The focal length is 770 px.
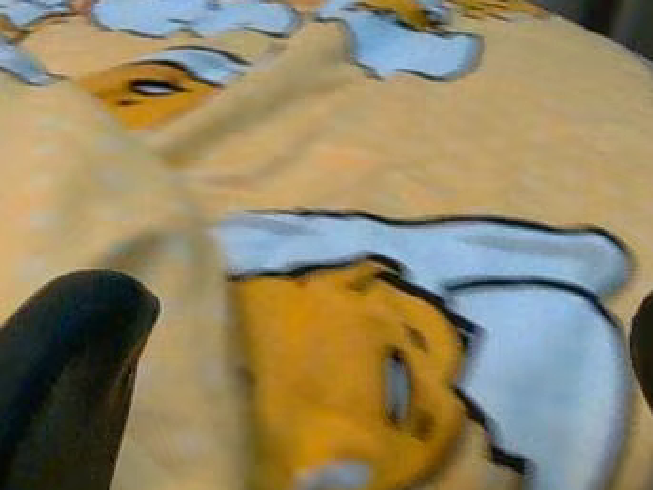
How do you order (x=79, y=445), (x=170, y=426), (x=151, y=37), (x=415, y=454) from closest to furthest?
(x=79, y=445)
(x=170, y=426)
(x=415, y=454)
(x=151, y=37)

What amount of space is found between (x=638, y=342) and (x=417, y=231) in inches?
10.69

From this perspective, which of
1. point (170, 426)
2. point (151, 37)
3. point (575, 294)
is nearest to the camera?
point (170, 426)

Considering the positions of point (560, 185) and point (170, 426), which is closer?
point (170, 426)

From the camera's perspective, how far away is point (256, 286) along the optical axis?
33.4 centimetres

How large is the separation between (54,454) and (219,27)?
0.594 m

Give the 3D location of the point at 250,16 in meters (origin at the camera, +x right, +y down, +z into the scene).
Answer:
(-0.066, -0.196, 0.667)

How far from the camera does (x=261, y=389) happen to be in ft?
0.988

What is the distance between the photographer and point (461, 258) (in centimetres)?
36.5

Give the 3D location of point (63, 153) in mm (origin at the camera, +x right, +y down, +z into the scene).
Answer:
(-105, -36, 309)

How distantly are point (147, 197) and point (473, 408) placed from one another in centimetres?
15.5

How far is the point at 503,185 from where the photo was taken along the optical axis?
420 mm

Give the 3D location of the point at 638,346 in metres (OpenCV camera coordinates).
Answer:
(0.042, 0.014, 0.105)

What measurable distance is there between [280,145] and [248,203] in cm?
6.4

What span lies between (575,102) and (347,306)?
28.3 centimetres

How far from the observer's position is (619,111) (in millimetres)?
521

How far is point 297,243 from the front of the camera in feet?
1.171

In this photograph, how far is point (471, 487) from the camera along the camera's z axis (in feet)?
0.993

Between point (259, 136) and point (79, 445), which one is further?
point (259, 136)

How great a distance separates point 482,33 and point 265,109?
260 millimetres

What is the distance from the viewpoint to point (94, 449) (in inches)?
3.34

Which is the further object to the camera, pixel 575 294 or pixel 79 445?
pixel 575 294

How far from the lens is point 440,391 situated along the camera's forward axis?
31.6 centimetres
